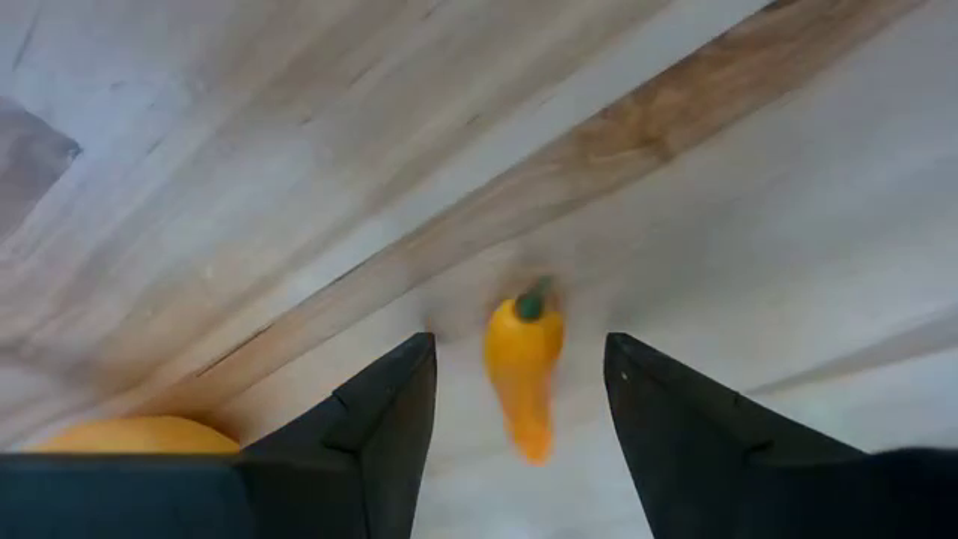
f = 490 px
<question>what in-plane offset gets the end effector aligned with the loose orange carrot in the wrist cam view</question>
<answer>Left: 0.1 centimetres and down: 0.4 centimetres.</answer>
